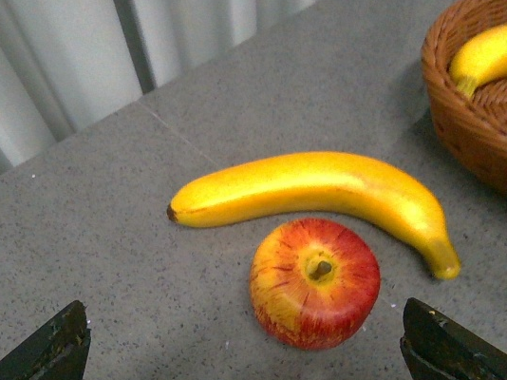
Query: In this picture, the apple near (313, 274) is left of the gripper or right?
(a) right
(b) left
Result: a
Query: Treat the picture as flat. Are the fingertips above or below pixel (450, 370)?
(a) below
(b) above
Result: b
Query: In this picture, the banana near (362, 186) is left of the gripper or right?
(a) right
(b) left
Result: a
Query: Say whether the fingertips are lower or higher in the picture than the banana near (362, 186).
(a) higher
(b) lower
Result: b
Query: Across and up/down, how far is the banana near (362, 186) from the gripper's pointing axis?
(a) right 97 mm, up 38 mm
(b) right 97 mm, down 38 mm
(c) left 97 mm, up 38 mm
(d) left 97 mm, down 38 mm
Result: b
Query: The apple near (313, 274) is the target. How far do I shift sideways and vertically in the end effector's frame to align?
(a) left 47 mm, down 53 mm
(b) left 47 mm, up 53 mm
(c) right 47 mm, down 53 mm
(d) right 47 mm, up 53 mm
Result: c
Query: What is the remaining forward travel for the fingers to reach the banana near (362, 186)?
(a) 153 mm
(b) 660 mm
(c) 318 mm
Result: a
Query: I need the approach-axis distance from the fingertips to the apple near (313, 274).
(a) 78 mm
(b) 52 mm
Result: a
